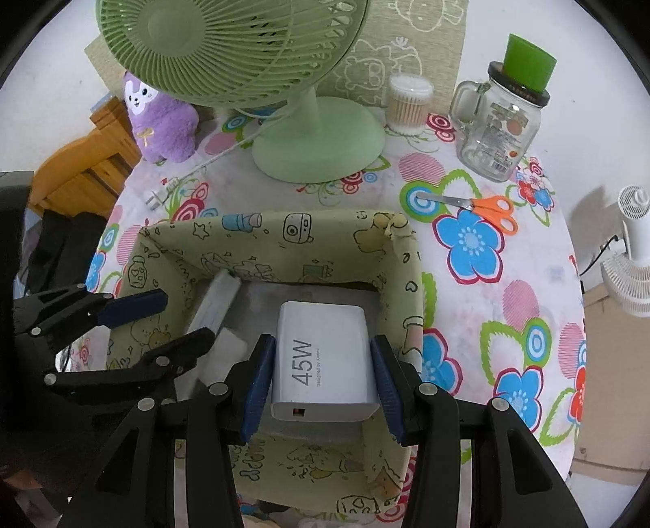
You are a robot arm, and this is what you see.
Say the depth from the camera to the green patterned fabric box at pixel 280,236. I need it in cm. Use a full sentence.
From where the picture was taken, the green patterned fabric box at pixel 280,236 is about 14.5 cm away.

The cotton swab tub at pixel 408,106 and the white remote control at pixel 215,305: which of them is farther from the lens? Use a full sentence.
Of the cotton swab tub at pixel 408,106 and the white remote control at pixel 215,305, the one farther from the camera is the cotton swab tub.

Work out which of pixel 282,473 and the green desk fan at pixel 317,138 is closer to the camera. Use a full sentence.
Of the two, pixel 282,473 and the green desk fan at pixel 317,138, the one nearest the camera is pixel 282,473.

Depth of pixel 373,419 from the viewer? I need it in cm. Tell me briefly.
The z-distance from the camera to pixel 373,419 is 14.2 cm.

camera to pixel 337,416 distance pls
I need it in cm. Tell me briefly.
Along the camera's viewing axis, pixel 337,416 is 10.0 cm out.

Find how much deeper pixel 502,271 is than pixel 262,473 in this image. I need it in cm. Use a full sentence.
How much farther pixel 502,271 is than pixel 262,473 from the camera: 10.5 cm.

